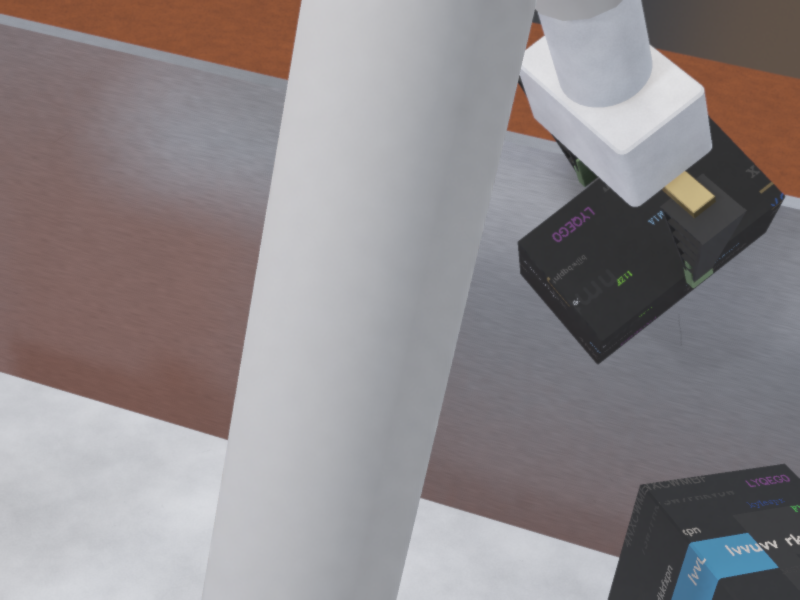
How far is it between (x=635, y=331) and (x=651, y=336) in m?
0.11

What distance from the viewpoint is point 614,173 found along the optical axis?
0.60m

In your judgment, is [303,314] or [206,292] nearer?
[303,314]

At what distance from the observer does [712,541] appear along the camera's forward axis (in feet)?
1.31

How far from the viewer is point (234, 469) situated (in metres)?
0.31

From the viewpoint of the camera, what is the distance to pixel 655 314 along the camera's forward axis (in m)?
0.73

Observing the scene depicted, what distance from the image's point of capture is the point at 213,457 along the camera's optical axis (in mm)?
730

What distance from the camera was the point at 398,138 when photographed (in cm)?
26.5

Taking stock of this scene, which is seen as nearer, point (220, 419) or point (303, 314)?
point (303, 314)

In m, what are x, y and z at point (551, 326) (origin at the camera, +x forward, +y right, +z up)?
(0.859, 0.110, -0.019)

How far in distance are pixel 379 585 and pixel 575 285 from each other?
1.311ft

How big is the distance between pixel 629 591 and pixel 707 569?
5.2 cm

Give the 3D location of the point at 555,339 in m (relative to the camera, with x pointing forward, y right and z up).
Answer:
(0.863, 0.113, -0.029)

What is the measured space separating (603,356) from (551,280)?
69mm

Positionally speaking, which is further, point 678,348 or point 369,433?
point 678,348

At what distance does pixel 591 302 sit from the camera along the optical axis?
0.69 meters

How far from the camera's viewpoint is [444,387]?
1.017 ft
